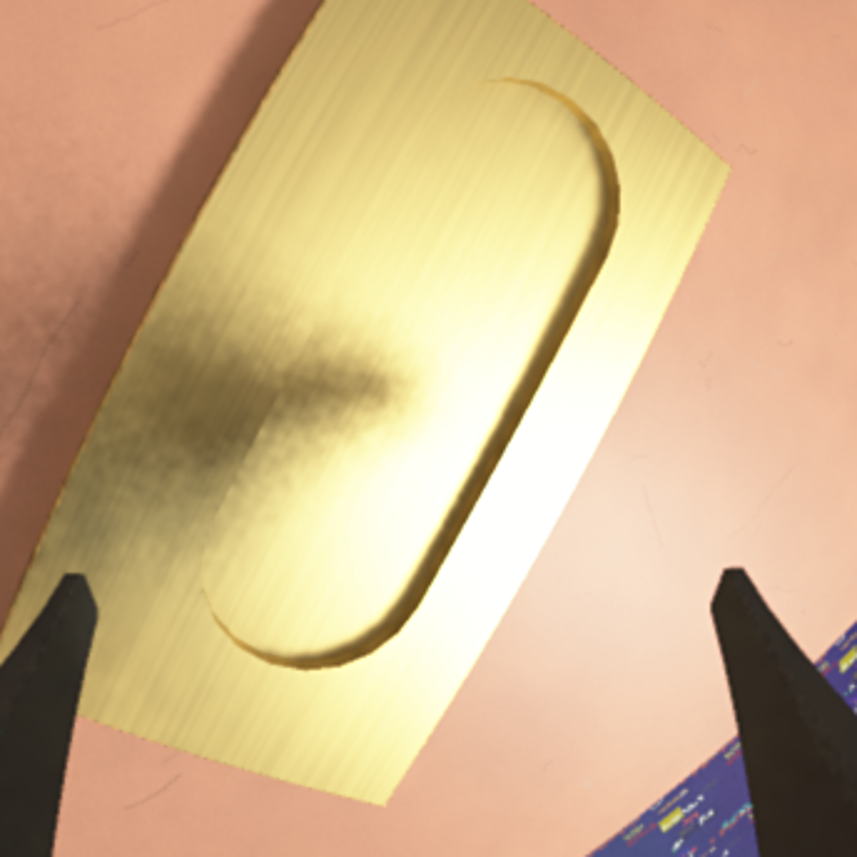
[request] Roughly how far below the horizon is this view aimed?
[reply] Around 65 deg
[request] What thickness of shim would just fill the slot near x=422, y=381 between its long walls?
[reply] Around 4.5 cm
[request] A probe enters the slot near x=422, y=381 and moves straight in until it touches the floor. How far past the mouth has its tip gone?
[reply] Around 0.4 cm
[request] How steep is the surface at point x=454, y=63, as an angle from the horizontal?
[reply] Around 0 deg
